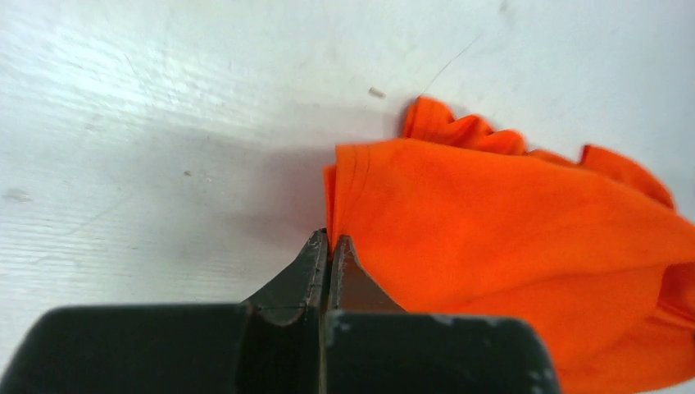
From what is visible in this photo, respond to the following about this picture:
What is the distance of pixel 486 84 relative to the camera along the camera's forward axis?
26.9cm

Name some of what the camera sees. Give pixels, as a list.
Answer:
- orange cloth (508,230)

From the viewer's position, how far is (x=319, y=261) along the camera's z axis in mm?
108

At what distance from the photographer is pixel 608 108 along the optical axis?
1.122 feet

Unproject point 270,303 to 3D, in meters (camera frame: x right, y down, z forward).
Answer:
(-0.016, 0.022, 0.077)

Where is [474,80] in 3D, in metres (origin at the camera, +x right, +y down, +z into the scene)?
(0.096, -0.090, 0.263)

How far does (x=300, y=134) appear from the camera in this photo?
212mm

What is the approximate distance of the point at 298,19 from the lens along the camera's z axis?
20.0cm

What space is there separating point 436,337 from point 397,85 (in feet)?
0.733

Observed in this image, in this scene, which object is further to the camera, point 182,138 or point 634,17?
point 634,17

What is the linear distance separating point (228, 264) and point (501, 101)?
23.5 cm

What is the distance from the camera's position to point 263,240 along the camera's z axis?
0.212 meters

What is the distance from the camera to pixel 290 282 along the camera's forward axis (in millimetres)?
91

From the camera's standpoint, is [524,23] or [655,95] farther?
[655,95]

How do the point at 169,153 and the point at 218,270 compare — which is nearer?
the point at 169,153

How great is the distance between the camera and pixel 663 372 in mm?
279

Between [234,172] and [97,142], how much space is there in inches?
2.60

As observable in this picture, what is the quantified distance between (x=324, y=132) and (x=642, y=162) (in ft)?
1.236
